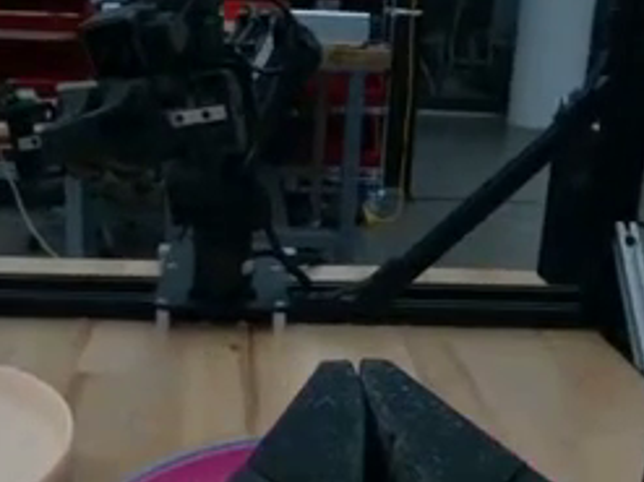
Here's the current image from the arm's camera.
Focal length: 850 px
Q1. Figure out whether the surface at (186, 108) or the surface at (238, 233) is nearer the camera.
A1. the surface at (186, 108)

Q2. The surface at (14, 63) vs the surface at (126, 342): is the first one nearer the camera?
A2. no

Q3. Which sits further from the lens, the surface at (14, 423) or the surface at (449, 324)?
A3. the surface at (449, 324)

